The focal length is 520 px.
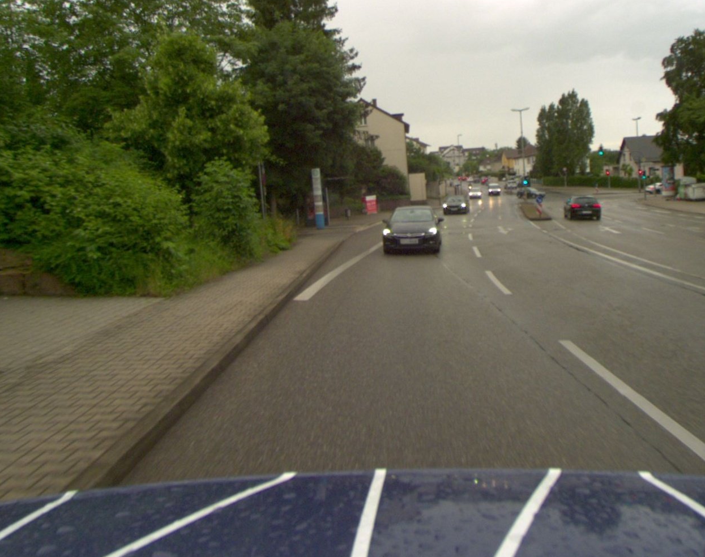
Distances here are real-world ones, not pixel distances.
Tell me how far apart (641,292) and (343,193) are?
36.8m

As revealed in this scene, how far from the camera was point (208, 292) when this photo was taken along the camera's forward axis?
9.92 m

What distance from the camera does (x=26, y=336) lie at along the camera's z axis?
273 inches

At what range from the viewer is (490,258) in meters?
14.7

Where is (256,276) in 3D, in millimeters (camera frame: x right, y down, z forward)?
(-2107, -96, 11746)

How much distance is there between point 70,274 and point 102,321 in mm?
1435

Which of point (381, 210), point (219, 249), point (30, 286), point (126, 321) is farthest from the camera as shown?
point (381, 210)

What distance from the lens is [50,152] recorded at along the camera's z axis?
11181 millimetres

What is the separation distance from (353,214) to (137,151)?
74.7 ft

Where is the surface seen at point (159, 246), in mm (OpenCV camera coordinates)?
(-3368, -610, 9285)

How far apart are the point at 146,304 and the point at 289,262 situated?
5768mm

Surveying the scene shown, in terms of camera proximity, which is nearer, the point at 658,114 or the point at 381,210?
the point at 381,210

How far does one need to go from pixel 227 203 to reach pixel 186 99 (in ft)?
15.5

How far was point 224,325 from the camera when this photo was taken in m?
7.11

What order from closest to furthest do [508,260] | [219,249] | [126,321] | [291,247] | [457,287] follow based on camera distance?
1. [126,321]
2. [457,287]
3. [219,249]
4. [508,260]
5. [291,247]

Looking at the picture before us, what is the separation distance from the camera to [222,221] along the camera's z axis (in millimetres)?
12347

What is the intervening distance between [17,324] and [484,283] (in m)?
7.81

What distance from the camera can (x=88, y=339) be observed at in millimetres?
6806

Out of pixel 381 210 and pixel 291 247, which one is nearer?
pixel 291 247

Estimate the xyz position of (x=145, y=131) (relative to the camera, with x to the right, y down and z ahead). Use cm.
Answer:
(-585, -422, 1460)

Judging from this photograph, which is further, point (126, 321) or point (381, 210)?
point (381, 210)

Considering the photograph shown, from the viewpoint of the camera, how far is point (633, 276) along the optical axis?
34.7 ft

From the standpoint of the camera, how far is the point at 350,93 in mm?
26059
